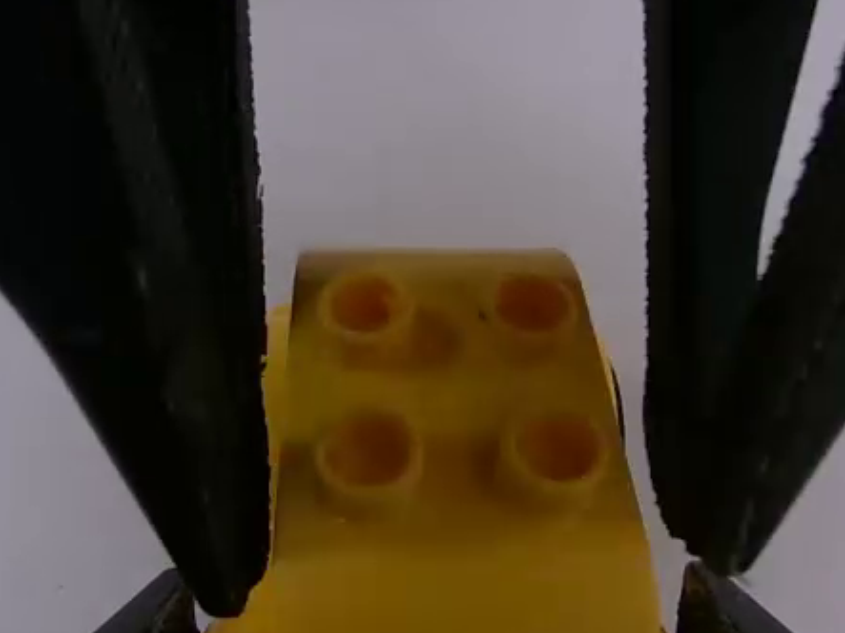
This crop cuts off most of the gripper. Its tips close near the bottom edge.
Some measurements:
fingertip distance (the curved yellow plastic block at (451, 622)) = 36 mm
